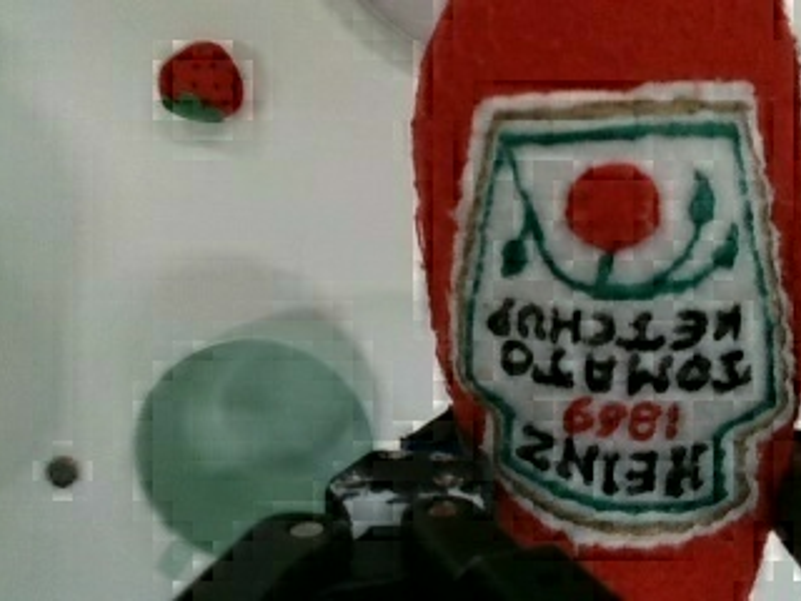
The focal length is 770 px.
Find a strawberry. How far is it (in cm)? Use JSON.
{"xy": [201, 83], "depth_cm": 43.0}
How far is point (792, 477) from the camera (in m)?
0.138
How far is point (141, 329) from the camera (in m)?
0.429
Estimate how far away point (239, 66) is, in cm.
43.3
